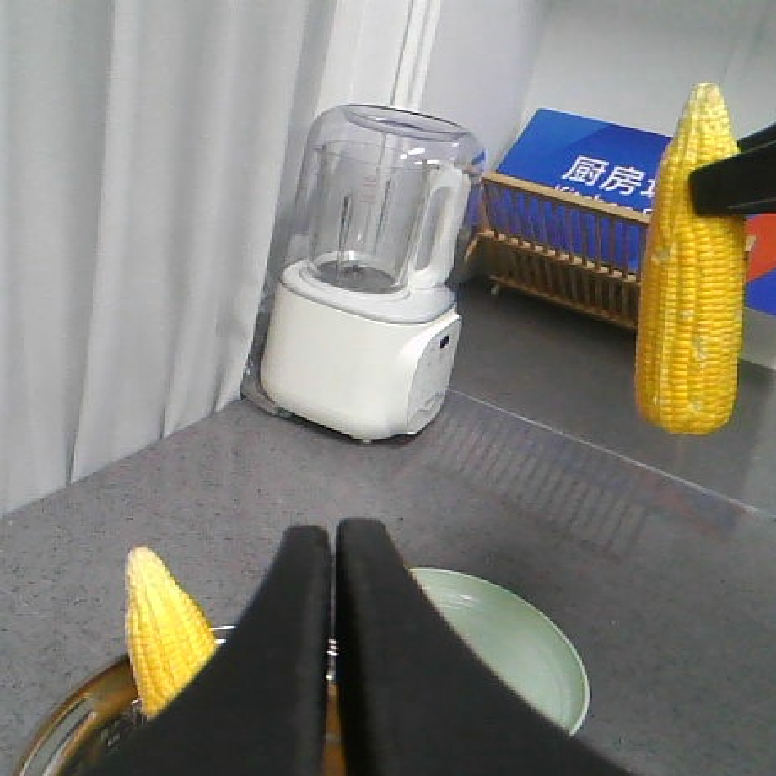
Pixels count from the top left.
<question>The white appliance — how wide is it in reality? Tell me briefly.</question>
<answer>Probably around 19.8 cm.</answer>
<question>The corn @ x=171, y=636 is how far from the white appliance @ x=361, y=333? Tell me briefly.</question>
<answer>Just about 54.6 cm.</answer>
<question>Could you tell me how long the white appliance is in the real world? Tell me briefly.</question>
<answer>That's around 37.3 cm.</answer>
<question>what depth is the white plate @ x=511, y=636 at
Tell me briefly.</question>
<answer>71.1 cm.</answer>
